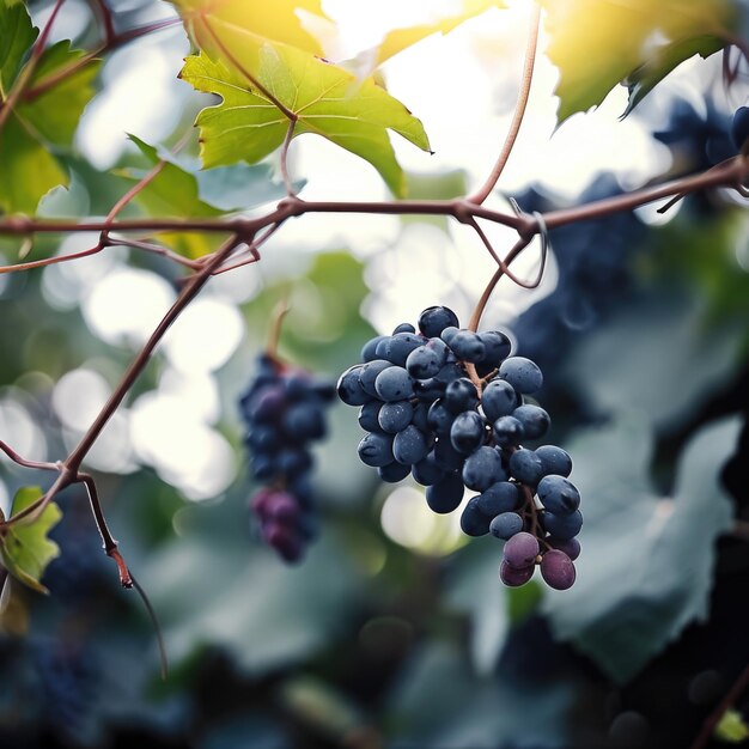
From the camera, how far is the single grape at x=522, y=375? [cm] That's 47.2 cm.
How much distance separates the camera from the dark purple grape at x=482, y=469? [cm] It's 45.9 cm away.
Width of the dark purple grape at x=482, y=469 please. [cm] I'd put it at 1.8 cm.
